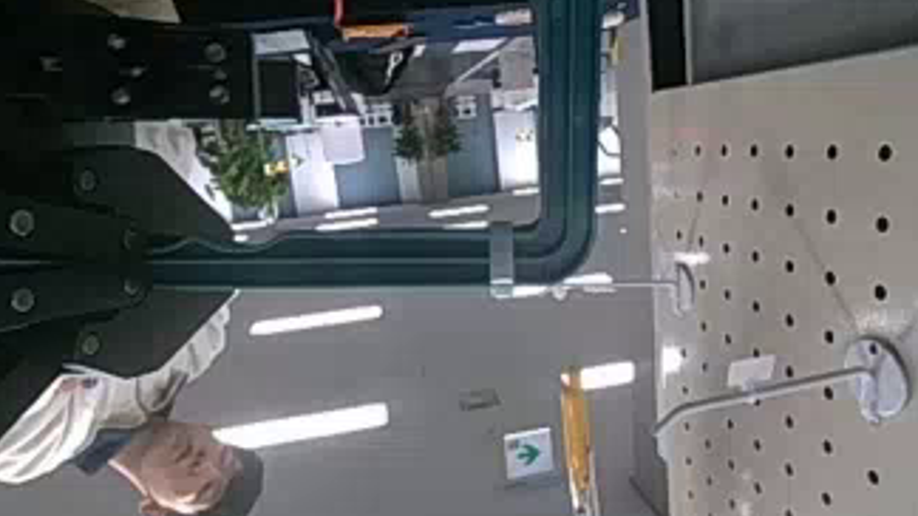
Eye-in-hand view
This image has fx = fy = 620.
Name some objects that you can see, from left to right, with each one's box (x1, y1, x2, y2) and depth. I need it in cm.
ceiling light: [215, 403, 388, 451]; 346.6 cm
ceiling light: [249, 306, 382, 337]; 420.8 cm
metal pegboard hook: [654, 337, 910, 439]; 26.1 cm

